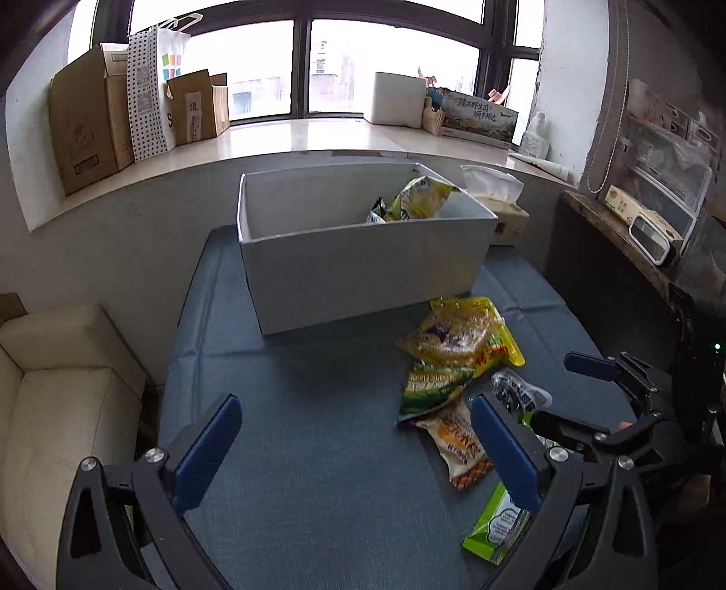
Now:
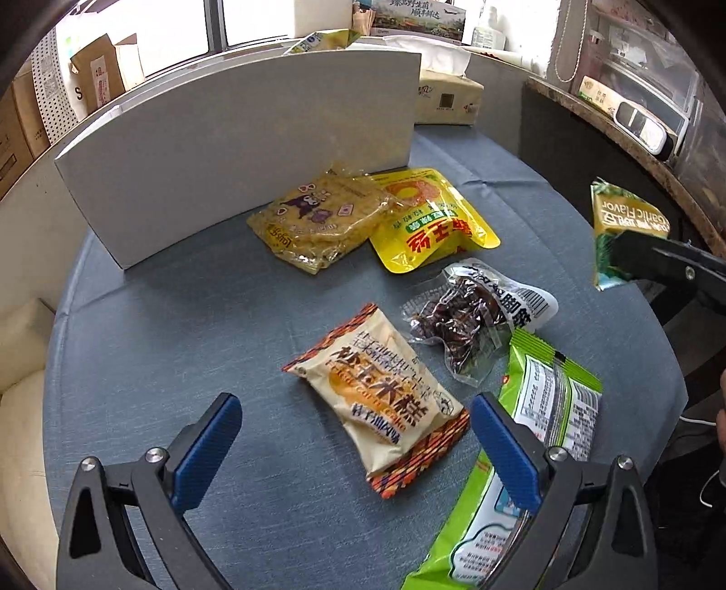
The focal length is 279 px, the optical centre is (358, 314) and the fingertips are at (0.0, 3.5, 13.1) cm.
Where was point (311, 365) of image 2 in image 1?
[429, 423]
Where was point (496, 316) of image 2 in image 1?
[517, 405]
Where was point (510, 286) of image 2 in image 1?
[526, 388]
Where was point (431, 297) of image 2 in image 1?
[484, 392]
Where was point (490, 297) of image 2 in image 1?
[515, 395]
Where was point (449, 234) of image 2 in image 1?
[497, 355]
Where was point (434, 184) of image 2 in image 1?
[489, 315]
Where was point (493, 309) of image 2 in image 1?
[516, 401]
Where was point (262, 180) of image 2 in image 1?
[386, 295]
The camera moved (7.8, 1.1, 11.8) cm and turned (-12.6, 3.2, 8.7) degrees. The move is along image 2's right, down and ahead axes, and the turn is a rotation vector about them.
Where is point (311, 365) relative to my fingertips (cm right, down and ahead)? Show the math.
Match in image 1: (429, 423)
Lens distortion: too large to triangulate
Depth ~ 12.1 cm
Right of the camera = (x - centre x) * depth / focal length = (311 - 358) * 12.1 / 279 = -2.0 cm
Down from the camera = (y - centre y) * depth / focal length = (365 - 314) * 12.1 / 279 = 2.2 cm
Offset = (right, down, depth) - fingertips = (-2.0, 2.2, 12.1) - (0.0, 3.5, 13.1) = (-2.0, -1.3, -1.0) cm
Would the fingertips close on that exact spot? maybe
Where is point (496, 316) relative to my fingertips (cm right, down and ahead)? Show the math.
Match in image 1: (517, 405)
Lens distortion: too large to triangulate
Depth ~ 13.9 cm
Right of the camera ~ 7.5 cm
Down from the camera ~ 0.1 cm
Offset = (right, down, depth) - fingertips = (7.5, 0.1, 13.9) - (0.0, 3.5, 13.1) = (7.5, -3.4, 0.8) cm
Would the fingertips close on that exact spot? no
